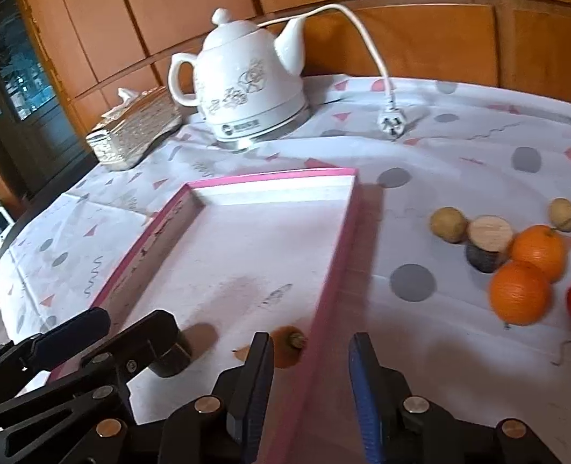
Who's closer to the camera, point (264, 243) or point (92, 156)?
point (264, 243)
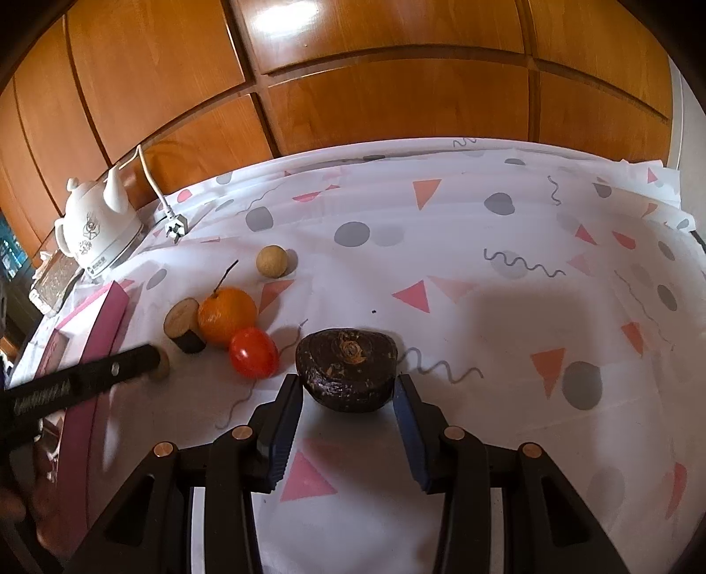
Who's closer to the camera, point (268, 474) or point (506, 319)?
point (268, 474)
